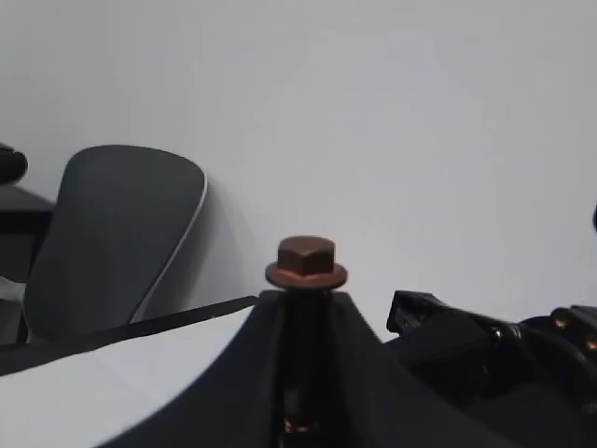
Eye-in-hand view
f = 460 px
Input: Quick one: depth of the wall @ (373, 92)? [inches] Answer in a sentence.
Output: The z-distance from the camera to the wall @ (373, 92) is 31.7 inches.
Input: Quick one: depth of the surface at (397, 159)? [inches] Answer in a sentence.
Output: The z-distance from the camera to the surface at (397, 159) is 31.1 inches.
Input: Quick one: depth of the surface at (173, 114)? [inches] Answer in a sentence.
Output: The z-distance from the camera to the surface at (173, 114) is 42.2 inches.
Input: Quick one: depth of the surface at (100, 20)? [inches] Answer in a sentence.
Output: The z-distance from the camera to the surface at (100, 20) is 45.6 inches.
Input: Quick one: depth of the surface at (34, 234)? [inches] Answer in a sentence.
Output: The z-distance from the camera to the surface at (34, 234) is 50.8 inches.
